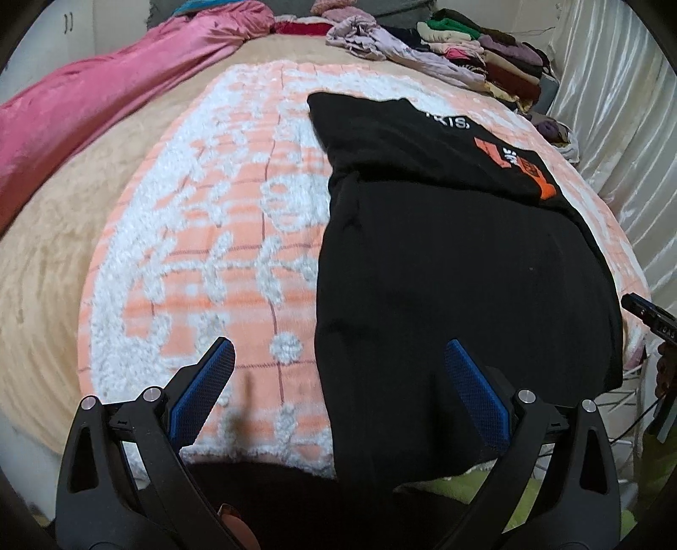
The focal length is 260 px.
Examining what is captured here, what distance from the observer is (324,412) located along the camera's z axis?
0.419ft

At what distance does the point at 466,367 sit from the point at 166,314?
0.163 m

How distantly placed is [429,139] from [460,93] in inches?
23.46

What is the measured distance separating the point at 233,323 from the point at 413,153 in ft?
0.722

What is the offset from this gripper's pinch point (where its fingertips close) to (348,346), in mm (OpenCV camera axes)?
(6, 6, 3)

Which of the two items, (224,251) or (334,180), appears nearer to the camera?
(224,251)

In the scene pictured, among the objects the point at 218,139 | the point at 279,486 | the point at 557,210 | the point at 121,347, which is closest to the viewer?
the point at 279,486

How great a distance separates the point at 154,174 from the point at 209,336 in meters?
0.185

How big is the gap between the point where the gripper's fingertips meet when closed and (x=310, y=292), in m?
0.038

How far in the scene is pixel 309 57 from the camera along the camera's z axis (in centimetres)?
58.5

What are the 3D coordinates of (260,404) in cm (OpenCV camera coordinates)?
(-4.2, 7.4, 12.6)

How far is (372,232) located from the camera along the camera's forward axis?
0.168 meters

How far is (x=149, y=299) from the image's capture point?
0.136 m

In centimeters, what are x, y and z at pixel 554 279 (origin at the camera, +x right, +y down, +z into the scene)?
(20.3, 0.9, 18.1)

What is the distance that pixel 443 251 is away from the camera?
17.5 centimetres

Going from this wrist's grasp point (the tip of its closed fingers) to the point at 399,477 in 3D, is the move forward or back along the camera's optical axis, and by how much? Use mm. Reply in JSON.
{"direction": "back", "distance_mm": 28}

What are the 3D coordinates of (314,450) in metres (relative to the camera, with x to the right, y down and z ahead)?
(-0.012, 0.097, 0.115)

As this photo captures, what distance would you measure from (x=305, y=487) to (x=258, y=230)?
0.164 meters

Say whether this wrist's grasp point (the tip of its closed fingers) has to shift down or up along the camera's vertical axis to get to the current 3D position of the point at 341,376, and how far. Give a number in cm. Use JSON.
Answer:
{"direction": "down", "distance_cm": 2.0}

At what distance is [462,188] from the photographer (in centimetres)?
23.9

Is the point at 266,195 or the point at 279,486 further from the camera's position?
the point at 266,195

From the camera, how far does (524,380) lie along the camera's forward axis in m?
0.136

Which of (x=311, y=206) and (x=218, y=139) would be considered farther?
(x=218, y=139)

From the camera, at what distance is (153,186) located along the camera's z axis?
0.192 m

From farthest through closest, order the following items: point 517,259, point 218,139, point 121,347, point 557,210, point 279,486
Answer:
1. point 557,210
2. point 218,139
3. point 517,259
4. point 121,347
5. point 279,486

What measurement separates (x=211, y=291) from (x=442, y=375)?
146 millimetres

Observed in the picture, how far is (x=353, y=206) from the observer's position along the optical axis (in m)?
0.174
